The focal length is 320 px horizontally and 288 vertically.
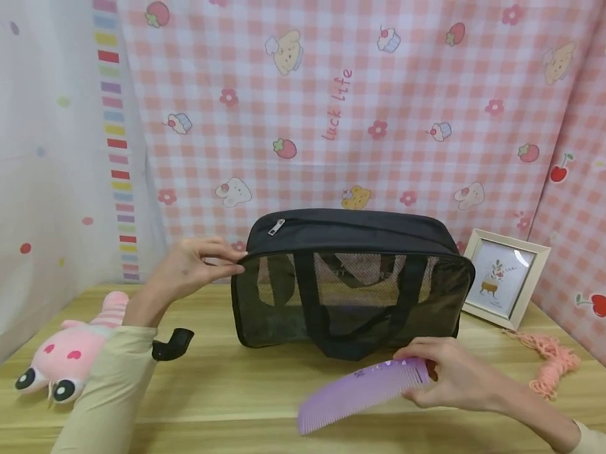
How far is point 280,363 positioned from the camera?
21.67 inches

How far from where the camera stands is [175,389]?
1.640 ft

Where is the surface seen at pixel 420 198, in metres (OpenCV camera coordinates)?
(0.259, -0.069, 0.677)

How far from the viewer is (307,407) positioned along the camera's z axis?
435mm

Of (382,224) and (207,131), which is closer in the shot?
(382,224)

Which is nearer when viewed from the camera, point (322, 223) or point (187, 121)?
point (322, 223)

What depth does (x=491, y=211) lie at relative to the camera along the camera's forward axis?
2.240ft

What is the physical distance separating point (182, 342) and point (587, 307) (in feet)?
2.27

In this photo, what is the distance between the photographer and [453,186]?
25.78 inches

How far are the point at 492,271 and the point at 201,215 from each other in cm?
62.4

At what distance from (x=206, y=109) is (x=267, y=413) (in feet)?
1.87

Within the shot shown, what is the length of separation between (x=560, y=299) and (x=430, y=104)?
51.3 cm

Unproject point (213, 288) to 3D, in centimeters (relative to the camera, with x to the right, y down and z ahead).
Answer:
(-20.6, 15.9, 75.3)

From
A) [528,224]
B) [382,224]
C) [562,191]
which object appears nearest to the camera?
[382,224]

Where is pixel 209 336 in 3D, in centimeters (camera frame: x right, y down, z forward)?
(-16.8, 22.0, 58.4)

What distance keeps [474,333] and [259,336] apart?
436 millimetres

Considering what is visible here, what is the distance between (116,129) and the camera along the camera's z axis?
62.6cm

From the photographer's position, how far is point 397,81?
1.859 ft

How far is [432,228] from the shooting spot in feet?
1.60

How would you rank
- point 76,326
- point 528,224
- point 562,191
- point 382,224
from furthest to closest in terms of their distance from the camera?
point 528,224 > point 562,191 > point 76,326 > point 382,224

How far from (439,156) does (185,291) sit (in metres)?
0.55

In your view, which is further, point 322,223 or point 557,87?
point 557,87

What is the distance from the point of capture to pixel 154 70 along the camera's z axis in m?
0.57
